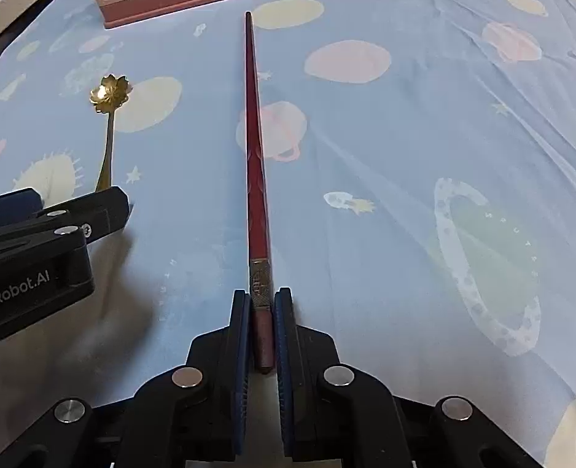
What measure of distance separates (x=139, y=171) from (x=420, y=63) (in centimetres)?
15.9

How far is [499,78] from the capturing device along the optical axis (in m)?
0.172

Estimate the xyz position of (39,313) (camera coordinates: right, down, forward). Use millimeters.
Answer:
(-66, 23, 86)

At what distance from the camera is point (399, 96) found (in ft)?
0.572

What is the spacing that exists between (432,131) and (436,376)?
106mm

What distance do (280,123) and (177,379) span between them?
0.135 meters

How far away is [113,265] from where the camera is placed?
0.149 m

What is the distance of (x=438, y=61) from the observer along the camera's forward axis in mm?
184

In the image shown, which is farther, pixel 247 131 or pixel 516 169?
pixel 247 131

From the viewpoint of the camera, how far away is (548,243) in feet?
0.401

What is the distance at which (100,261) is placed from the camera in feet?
0.497

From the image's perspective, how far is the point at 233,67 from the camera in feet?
0.686

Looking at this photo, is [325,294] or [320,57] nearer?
[325,294]

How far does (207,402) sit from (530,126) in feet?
0.584

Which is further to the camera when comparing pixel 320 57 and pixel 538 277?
pixel 320 57

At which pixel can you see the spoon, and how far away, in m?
(108,121), 0.205 m

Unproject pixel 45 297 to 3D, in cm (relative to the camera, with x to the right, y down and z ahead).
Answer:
(-6.6, 1.9, 8.9)

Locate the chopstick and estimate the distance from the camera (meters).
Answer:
(255,139), 0.171 meters

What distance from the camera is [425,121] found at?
0.534 ft
